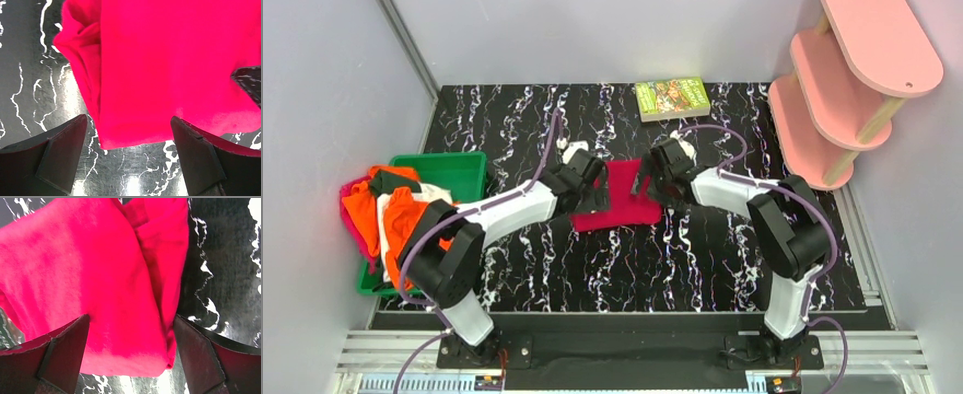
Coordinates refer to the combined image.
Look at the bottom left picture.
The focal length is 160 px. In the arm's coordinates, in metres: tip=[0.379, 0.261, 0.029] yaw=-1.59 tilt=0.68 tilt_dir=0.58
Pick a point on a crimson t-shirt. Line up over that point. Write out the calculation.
Crimson t-shirt: at (81, 279)
Going straight down, the gripper lands at: (130, 318)
Error right in the image ≈ -0.041 m
Error up in the image ≈ 0.036 m
Image right, in the arm's axes = (cos(yaw), sin(yaw)) = (cos(-1.59), sin(-1.59)) = (-0.019, -1.000)
Image up, in the arm's axes = (-sin(yaw), cos(yaw)) = (1.000, -0.019)
Move = error right × image right + error up × image up = -0.041 × (-0.019, -1.000) + 0.036 × (1.000, -0.019) = (0.037, 0.040) m
Goal = tip + move = (0.379, 0.261) + (0.037, 0.040) = (0.416, 0.301) m
Length of the move = √(0.037² + 0.040²) = 0.054 m
Lined up before moving (within 0.02 m)? 0.054 ≥ 0.02, so no
